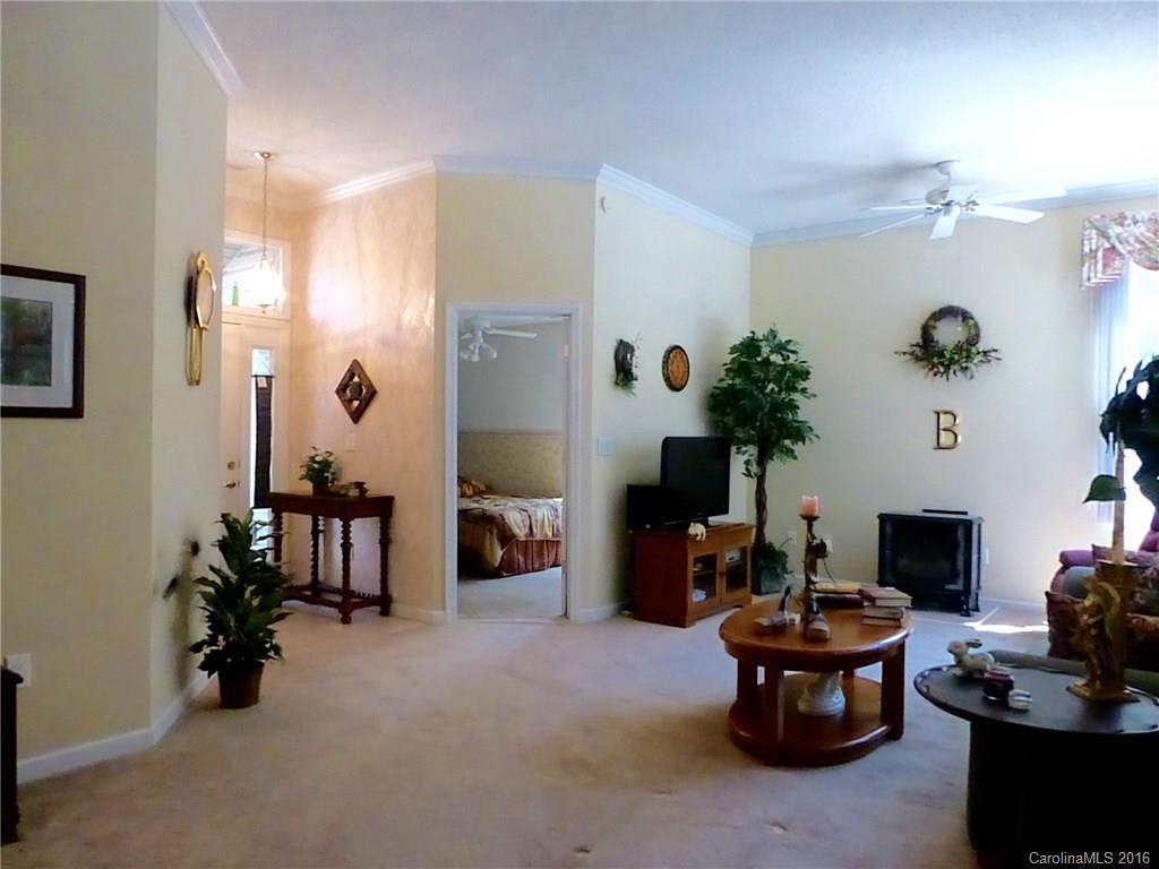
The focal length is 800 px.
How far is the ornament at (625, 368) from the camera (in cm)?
563.1
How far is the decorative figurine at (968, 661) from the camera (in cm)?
274.9
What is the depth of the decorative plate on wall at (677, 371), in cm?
615.7
